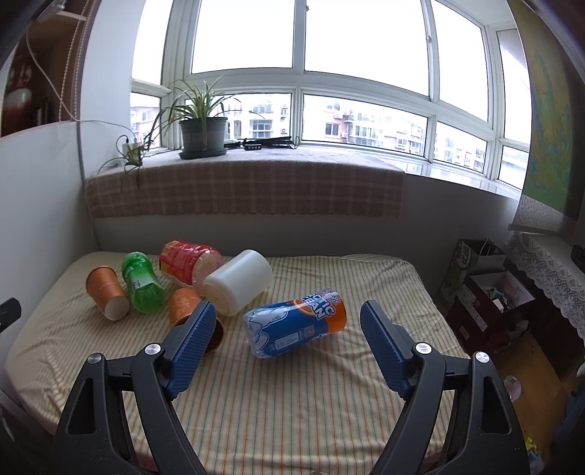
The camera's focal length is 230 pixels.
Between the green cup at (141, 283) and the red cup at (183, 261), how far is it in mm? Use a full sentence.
The green cup at (141, 283) lies at a distance from the red cup at (183, 261) of about 79 millimeters.
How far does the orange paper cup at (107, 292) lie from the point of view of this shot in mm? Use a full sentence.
The distance between the lens and the orange paper cup at (107, 292) is 262 millimeters.
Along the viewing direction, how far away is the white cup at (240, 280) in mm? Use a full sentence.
The depth of the white cup at (240, 280) is 310 millimeters.
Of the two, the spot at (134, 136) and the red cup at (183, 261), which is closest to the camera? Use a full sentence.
Comparing how far the spot at (134, 136) and the red cup at (183, 261) are from the camera, the nearer is the red cup at (183, 261).
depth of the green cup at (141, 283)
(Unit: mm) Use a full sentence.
The range from the camera to the green cup at (141, 283) is 289 millimeters.
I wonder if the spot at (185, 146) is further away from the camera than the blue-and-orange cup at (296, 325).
Yes
